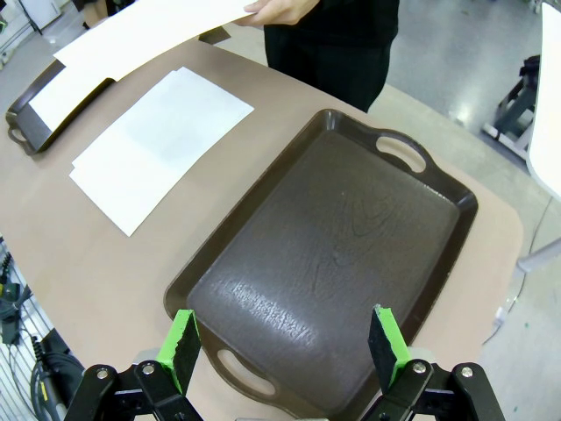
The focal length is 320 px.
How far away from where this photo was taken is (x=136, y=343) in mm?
351

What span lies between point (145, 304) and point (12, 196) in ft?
1.264

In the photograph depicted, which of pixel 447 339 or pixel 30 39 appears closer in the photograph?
pixel 447 339

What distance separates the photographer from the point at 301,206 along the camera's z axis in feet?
1.287

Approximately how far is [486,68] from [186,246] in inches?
77.39

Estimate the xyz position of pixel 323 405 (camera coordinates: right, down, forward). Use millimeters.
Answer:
(53, 199, 302)

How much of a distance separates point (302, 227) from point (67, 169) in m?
0.411

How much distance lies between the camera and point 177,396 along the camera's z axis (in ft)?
0.253

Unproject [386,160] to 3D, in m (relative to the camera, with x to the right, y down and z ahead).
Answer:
(0.149, -0.080, 0.404)

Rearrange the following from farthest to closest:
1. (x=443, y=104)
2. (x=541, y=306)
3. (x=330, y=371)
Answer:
1. (x=443, y=104)
2. (x=541, y=306)
3. (x=330, y=371)

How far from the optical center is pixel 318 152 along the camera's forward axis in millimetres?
418

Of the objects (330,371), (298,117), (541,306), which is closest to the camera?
(330,371)

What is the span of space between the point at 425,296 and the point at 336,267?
0.374 ft

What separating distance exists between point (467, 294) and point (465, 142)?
126.3cm

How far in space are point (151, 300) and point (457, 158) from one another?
1.410 metres

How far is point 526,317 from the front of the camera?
965mm

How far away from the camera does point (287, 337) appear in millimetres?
337

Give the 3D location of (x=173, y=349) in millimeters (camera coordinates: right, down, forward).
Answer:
(-35, 45, 103)

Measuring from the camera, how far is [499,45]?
1.507 meters

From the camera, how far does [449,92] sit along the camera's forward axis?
142.2 centimetres

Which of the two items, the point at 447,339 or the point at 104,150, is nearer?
the point at 447,339

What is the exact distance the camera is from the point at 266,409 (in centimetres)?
31.9

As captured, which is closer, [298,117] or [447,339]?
[447,339]
